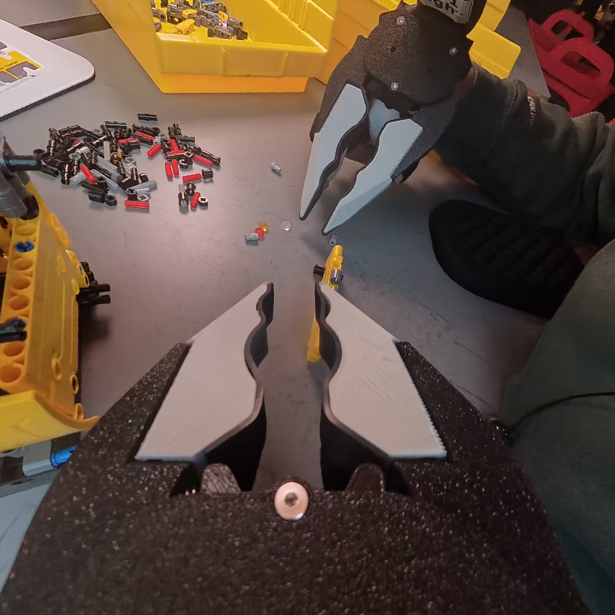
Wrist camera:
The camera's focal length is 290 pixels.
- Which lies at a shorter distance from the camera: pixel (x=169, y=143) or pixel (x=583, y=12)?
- Pixel (x=169, y=143).
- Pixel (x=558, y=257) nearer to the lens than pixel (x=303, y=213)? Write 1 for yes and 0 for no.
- 0
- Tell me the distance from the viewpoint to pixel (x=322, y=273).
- 0.230 m.
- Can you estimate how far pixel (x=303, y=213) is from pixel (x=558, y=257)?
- 0.278 m.
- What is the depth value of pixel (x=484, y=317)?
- 0.264 m.
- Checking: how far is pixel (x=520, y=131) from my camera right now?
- 0.310 m.
